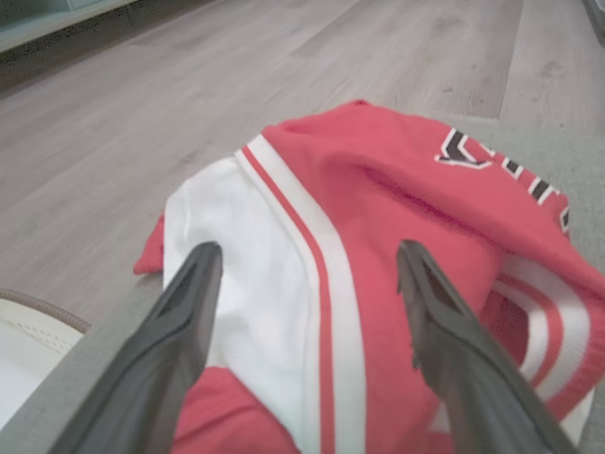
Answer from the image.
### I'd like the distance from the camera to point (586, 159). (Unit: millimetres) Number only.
262

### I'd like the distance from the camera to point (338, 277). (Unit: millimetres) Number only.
141

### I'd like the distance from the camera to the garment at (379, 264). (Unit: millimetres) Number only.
138

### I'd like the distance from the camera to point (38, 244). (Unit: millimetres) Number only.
846

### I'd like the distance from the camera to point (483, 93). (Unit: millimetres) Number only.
1191

